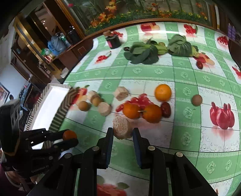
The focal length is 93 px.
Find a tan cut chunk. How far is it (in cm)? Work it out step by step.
Pixel: (121, 128)
Endpoints: (121, 116), (124, 138)
Span in the image = sqrt((124 - 121)^2 + (138 - 116)^2) = 22 px
Physical span ≈ 3.0 cm
Distance = focal length * physical span / span in the image = 93 * 3.0 / 22 = 12.7 cm
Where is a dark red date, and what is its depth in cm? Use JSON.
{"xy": [165, 109], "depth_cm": 14.5}
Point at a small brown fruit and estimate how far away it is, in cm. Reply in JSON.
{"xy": [197, 99], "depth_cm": 12.9}
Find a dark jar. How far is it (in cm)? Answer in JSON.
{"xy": [113, 41], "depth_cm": 32.9}
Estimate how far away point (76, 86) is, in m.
0.310
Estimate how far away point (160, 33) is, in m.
0.293
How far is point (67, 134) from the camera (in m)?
0.154
